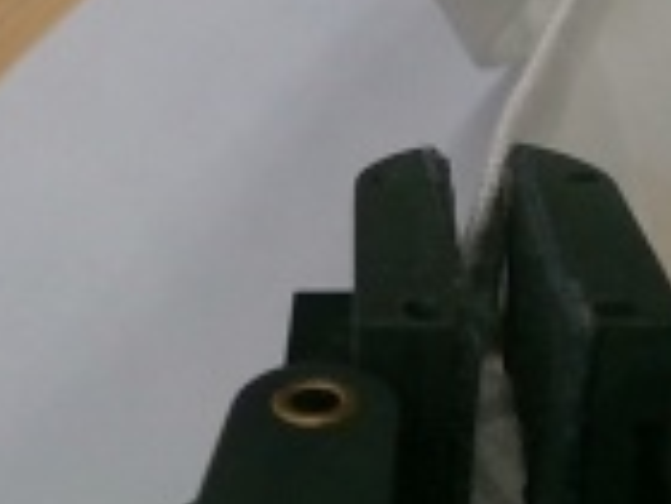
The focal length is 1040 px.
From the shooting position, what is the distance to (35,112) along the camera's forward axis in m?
0.329

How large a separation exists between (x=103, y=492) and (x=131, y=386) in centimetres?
2.7

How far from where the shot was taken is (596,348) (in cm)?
7.9

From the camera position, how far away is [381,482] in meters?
0.066

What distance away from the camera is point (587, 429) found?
0.081m

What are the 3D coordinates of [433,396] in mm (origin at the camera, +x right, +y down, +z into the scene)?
(8, 11, 82)

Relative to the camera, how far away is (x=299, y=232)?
0.282 metres

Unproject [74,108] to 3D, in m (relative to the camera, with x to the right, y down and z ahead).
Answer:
(-0.082, -0.045, 0.326)

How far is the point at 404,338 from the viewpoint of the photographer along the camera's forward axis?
82 mm

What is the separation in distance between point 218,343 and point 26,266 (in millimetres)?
68

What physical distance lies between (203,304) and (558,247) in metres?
0.198

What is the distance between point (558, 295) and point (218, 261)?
0.205 meters

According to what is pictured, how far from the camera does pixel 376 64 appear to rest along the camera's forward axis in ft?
0.986

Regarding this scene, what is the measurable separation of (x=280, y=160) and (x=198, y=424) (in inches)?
3.04

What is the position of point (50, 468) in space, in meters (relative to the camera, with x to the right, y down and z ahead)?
(-0.073, 0.055, 0.272)

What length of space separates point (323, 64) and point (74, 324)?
0.337 feet

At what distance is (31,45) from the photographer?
1.226 ft

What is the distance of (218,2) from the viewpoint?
1.080ft
